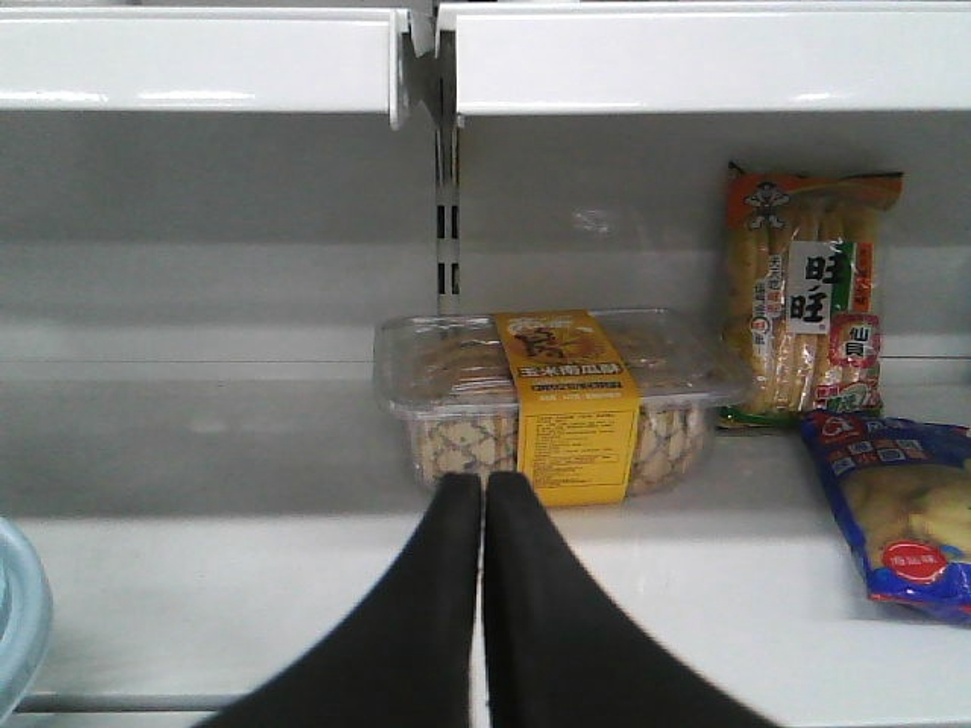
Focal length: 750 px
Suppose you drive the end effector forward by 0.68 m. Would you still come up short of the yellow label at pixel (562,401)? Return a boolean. false
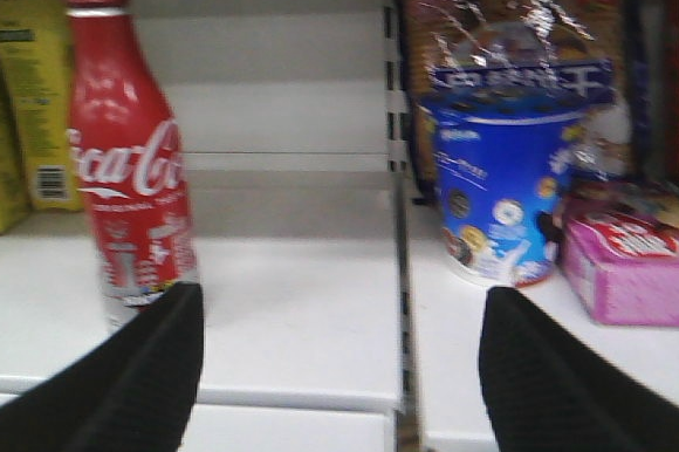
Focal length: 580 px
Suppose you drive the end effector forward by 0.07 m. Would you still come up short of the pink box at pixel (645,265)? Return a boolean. true
